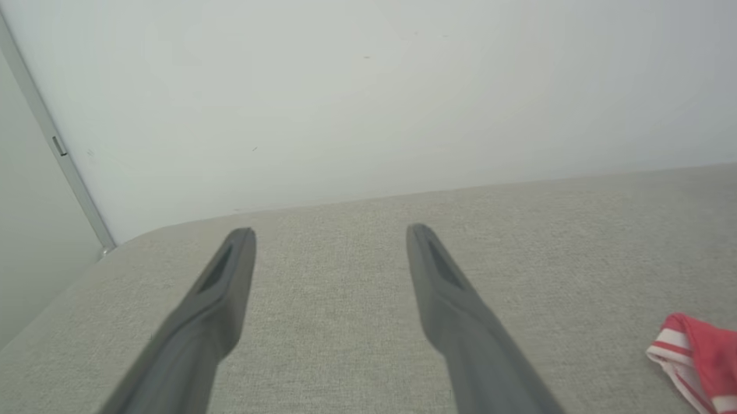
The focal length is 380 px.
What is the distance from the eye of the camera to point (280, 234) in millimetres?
444

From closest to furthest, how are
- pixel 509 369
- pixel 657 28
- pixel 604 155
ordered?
pixel 509 369 < pixel 657 28 < pixel 604 155

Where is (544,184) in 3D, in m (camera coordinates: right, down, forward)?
(0.219, -0.028, 0.484)

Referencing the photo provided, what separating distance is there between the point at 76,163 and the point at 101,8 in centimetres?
29.4

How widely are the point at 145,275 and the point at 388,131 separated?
1.368 ft

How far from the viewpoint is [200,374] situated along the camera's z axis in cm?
7.1

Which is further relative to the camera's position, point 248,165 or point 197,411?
point 248,165

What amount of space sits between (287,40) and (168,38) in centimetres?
19.0

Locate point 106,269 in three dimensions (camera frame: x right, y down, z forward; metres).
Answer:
(-0.320, 0.077, 0.447)

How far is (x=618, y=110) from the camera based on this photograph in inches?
24.10

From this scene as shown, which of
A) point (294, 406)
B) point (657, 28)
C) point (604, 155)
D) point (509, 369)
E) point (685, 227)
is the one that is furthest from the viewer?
point (604, 155)

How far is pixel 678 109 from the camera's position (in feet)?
1.993

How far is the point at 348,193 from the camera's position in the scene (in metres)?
0.696

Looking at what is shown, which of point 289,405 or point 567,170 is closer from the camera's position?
point 289,405

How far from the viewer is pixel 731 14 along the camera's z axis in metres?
0.545

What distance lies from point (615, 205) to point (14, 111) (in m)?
0.859

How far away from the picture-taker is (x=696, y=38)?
56.1 centimetres

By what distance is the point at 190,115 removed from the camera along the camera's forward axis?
64.2 cm

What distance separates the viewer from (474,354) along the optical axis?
0.070 metres

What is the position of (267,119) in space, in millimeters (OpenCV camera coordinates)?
(-170, -148, 639)

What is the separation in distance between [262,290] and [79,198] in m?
0.585

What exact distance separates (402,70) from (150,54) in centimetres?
40.5

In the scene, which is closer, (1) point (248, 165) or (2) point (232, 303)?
(2) point (232, 303)
